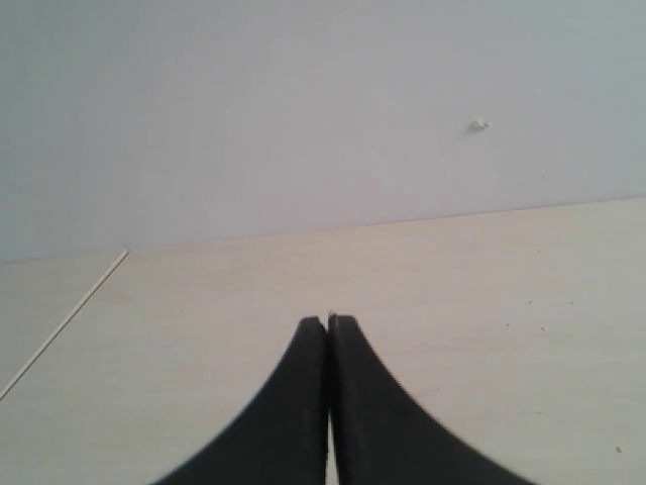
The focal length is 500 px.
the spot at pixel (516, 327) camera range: 457 millimetres.
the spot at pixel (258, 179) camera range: 670 millimetres.
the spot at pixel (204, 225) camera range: 711 millimetres.
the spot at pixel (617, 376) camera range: 389 millimetres.
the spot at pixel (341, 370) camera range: 90 millimetres.
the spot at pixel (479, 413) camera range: 372 millimetres.
